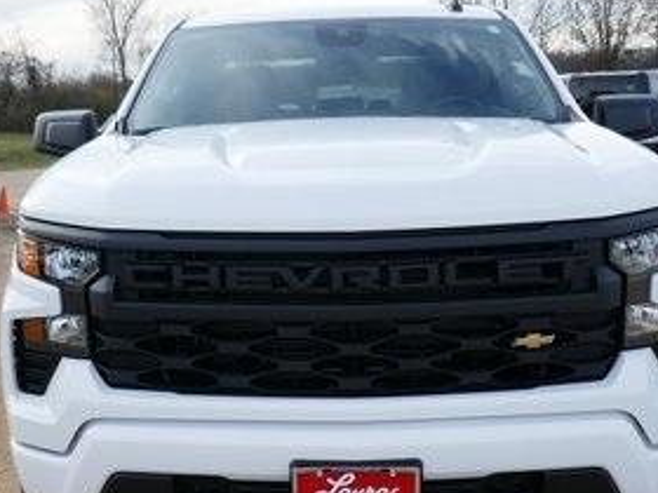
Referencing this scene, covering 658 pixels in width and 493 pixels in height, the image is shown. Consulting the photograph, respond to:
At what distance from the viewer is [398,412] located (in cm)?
268

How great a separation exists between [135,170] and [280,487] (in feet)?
3.19

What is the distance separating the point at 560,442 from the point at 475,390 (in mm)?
242

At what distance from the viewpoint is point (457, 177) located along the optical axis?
280 cm

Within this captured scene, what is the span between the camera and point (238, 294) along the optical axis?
2.71 m

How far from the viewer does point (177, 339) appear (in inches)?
108

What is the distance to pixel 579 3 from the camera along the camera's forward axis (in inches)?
2170

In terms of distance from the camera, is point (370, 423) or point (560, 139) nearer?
point (370, 423)

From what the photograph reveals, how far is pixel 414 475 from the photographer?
2.63 m

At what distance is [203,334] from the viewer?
2.74m

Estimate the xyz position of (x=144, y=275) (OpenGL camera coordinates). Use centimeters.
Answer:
(-47, -8, -275)

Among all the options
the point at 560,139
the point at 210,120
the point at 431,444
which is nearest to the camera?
the point at 431,444

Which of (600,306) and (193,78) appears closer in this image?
(600,306)

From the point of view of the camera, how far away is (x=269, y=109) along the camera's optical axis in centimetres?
408

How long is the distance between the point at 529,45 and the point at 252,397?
2480mm

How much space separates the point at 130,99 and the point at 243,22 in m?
0.67

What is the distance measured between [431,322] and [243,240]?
51 centimetres

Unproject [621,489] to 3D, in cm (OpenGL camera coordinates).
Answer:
(73, -61, -273)

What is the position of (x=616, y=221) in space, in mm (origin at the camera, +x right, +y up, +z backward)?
(721, 59, -2771)

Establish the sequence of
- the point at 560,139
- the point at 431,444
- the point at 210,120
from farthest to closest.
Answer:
the point at 210,120, the point at 560,139, the point at 431,444

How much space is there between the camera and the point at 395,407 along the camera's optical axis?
2.68 meters

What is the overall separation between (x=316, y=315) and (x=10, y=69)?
54.7 m

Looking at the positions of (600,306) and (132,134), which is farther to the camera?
(132,134)
